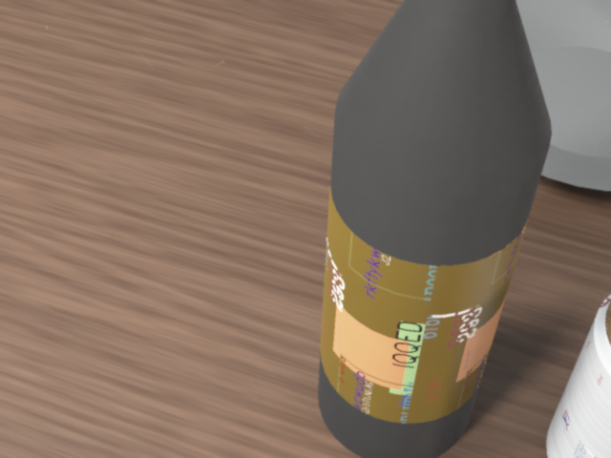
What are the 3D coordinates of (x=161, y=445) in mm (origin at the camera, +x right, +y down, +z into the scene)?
(-68, 103, 463)

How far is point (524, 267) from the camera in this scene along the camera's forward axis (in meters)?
0.539

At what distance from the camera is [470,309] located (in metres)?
0.370

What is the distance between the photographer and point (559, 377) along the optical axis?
19.39 inches

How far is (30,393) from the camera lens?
0.479 meters

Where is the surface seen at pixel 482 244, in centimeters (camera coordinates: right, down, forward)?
(6.2, 0.5, 34.1)

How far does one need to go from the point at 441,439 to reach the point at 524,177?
0.553ft

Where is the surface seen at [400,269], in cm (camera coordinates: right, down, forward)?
(3.4, 1.5, 35.0)

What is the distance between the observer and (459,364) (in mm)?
401

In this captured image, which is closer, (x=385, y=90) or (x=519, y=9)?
(x=385, y=90)

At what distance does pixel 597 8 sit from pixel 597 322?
34.7cm

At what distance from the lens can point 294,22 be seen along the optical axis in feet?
2.226

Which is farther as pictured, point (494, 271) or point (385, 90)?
point (494, 271)

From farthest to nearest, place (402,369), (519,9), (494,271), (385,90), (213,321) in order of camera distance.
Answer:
(519,9) → (213,321) → (402,369) → (494,271) → (385,90)

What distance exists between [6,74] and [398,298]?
37.8cm

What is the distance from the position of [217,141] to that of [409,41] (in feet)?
1.007

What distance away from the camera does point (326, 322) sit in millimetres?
418

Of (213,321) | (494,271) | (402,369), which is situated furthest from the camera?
(213,321)

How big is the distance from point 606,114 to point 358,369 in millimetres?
298

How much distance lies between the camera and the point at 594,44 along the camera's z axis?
2.171 feet

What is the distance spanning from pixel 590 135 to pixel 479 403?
0.689ft

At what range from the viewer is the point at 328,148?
0.597 meters
